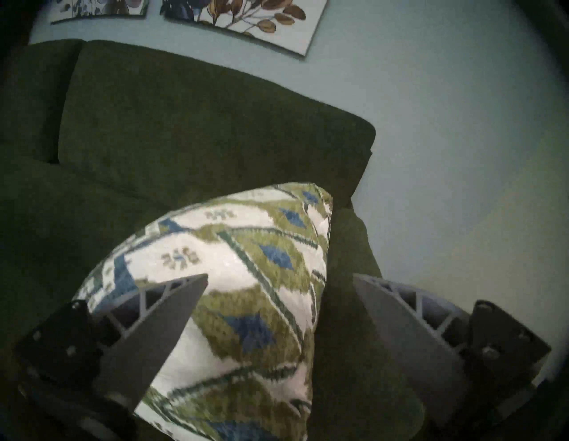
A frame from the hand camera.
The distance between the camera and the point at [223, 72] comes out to five hundred forty-six millimetres.
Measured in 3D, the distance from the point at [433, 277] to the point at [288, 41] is one thousand five hundred sixteen millimetres.
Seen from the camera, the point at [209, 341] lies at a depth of one hundred forty-one millimetres.
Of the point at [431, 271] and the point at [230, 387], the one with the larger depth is the point at [431, 271].
